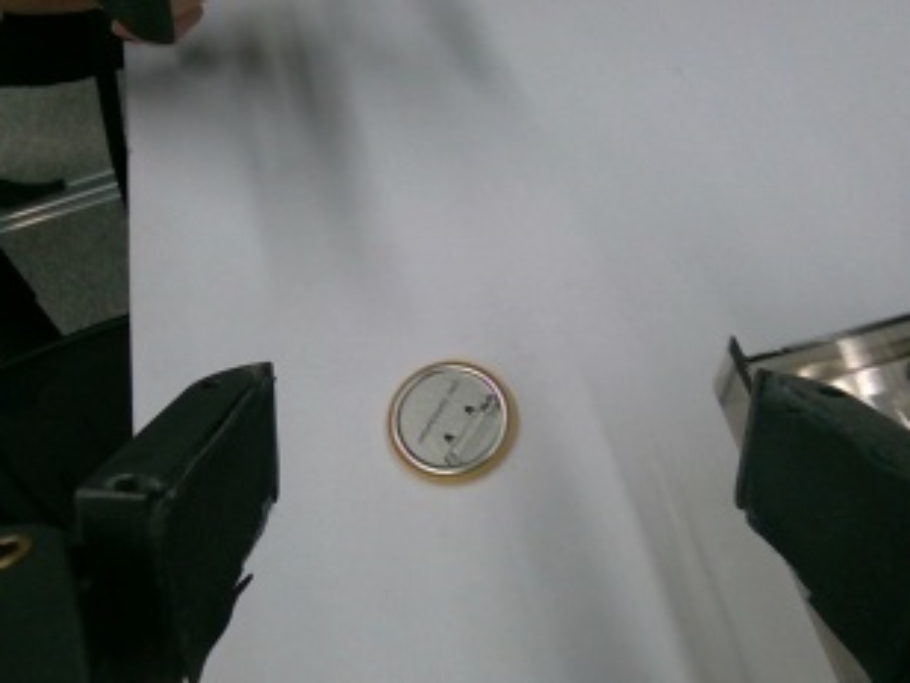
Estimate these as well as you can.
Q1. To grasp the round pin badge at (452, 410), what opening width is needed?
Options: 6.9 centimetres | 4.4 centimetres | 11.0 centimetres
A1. 4.4 centimetres

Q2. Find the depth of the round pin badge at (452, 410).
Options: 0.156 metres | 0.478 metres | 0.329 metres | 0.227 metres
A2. 0.227 metres

